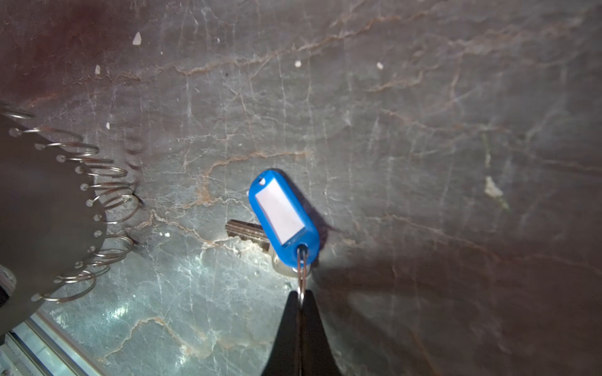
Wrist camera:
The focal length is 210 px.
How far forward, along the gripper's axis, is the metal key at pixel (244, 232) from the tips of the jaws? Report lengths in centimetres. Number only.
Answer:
3.0
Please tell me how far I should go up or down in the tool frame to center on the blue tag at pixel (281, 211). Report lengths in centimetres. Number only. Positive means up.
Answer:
3.1
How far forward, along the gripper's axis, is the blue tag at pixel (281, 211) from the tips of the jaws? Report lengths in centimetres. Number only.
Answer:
2.3
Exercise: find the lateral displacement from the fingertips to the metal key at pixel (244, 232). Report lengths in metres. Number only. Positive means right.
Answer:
-0.030
